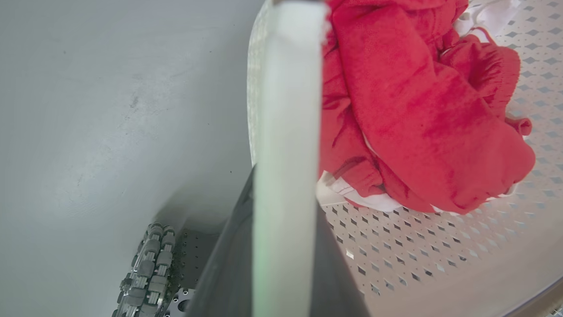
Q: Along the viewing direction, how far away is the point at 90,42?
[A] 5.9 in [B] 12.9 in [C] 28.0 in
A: [B] 12.9 in
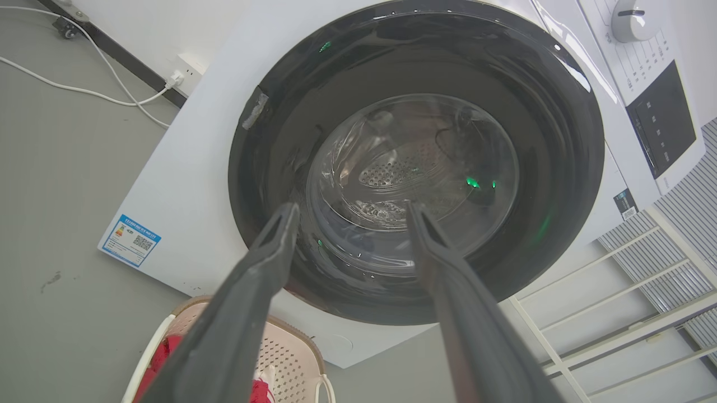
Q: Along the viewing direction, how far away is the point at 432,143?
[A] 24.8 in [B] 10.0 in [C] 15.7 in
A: [C] 15.7 in
